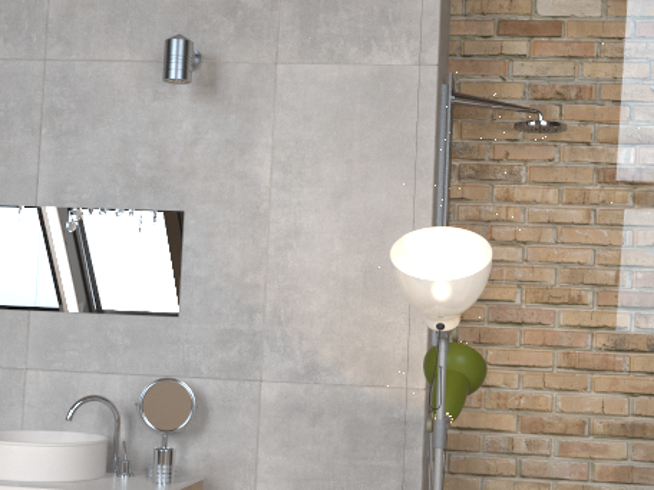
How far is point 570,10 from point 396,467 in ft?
5.44

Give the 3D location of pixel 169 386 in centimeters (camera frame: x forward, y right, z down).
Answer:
(441, -54, 49)

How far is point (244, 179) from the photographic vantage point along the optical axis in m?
4.52

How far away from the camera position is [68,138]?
15.2 ft

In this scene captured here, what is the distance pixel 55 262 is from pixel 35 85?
660 millimetres

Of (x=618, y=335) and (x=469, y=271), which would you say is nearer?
(x=469, y=271)

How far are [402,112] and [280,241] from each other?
624 millimetres

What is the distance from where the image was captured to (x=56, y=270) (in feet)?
15.1

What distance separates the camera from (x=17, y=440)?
449 centimetres

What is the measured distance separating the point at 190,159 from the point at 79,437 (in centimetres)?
106

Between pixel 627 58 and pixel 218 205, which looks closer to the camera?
pixel 627 58

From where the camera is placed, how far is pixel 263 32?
179 inches

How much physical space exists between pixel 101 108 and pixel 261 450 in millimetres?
1363

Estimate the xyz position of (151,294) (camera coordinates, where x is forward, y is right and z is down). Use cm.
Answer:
(455, -62, 18)

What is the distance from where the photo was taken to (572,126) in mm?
3713

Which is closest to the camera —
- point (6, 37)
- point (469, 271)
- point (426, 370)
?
point (469, 271)

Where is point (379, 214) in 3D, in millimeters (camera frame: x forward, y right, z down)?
(4433, 183, -108)

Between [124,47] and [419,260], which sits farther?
[124,47]

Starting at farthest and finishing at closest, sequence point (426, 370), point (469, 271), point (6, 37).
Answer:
point (6, 37) > point (426, 370) > point (469, 271)

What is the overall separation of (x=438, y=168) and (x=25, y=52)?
1.78 m

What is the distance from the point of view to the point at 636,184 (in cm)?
367

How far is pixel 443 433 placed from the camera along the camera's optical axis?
336 cm

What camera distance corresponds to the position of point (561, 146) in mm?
3717
